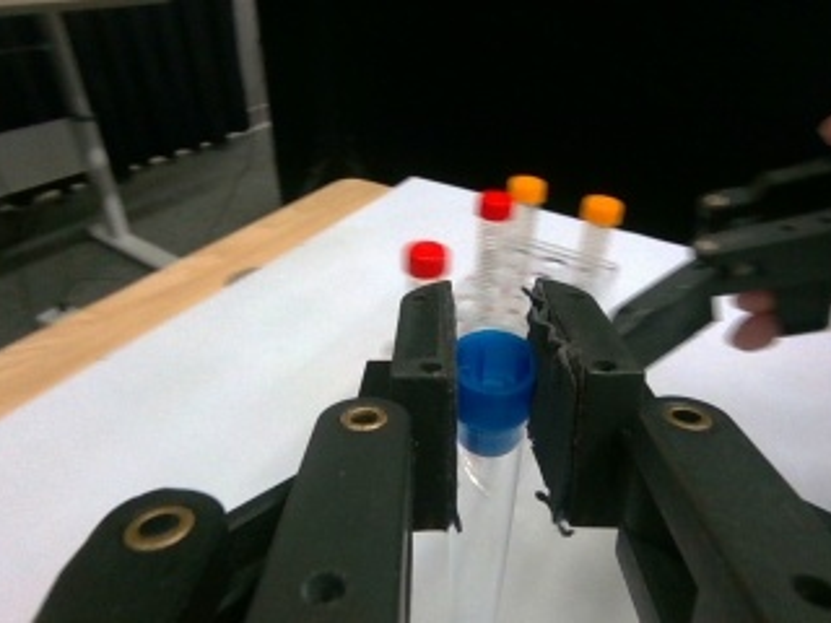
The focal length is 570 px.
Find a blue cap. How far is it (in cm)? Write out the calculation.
Position in the image: (494, 351)
Endpoints: (496, 330), (496, 455)
Size in the image = 455 - 330 = 125 px
True size ≈ 2.2 cm
Depth = focal length · true size / size in the image = 570 · 2.2 / 125 = 10.0 cm
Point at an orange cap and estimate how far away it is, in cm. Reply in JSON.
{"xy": [601, 208], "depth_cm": 33.2}
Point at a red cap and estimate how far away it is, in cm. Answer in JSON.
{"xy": [424, 250], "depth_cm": 26.7}
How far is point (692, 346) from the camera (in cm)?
41.7
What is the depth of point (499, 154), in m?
1.174
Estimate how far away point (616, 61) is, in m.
0.938
